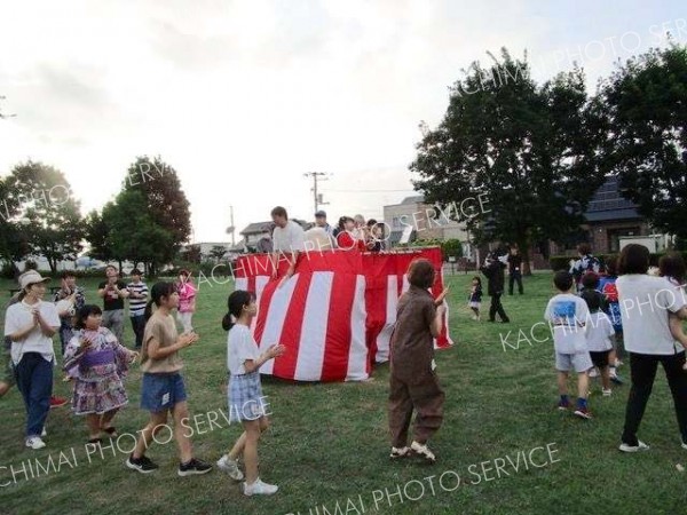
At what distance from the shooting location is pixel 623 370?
24.6ft

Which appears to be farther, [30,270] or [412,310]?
[30,270]

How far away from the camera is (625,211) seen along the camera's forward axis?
41.1m

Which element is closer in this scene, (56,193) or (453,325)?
(453,325)

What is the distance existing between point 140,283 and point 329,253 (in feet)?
17.9

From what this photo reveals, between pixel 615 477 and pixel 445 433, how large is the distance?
1655 mm

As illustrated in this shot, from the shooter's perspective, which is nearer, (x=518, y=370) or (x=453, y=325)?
(x=518, y=370)

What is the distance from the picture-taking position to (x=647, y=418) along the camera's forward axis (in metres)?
5.51

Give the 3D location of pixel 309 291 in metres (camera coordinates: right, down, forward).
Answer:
(-0.50, 0.50, 7.72)

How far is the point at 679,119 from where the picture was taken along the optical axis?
24344 millimetres

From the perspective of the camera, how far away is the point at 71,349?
5598mm

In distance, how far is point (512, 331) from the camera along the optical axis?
36.1 feet

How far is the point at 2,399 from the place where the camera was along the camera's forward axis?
7.98 m

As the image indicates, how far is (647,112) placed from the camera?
24750mm

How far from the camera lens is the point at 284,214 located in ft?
26.6

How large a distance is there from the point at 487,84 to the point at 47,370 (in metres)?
27.7

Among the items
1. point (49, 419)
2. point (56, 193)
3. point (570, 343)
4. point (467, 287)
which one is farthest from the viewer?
point (56, 193)

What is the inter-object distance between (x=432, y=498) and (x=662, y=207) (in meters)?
26.4

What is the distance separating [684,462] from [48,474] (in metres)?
5.82

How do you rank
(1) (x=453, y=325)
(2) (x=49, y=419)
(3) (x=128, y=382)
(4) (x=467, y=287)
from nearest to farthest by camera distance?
(2) (x=49, y=419), (3) (x=128, y=382), (1) (x=453, y=325), (4) (x=467, y=287)

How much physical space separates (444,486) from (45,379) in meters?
4.38

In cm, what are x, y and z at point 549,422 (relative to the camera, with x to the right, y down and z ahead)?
(220, 177, 554)

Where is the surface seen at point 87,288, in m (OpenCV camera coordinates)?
(-17.57, 2.16, 35.56)
